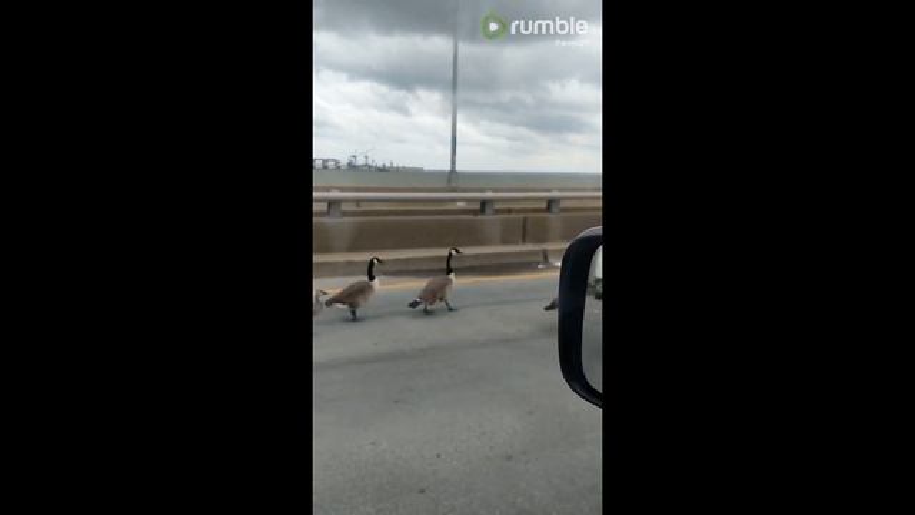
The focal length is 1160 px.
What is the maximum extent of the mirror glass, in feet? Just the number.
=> 0.7
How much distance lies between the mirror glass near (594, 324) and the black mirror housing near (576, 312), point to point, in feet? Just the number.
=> 0.3
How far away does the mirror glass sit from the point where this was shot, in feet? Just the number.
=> 5.7
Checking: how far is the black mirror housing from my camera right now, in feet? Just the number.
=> 5.5
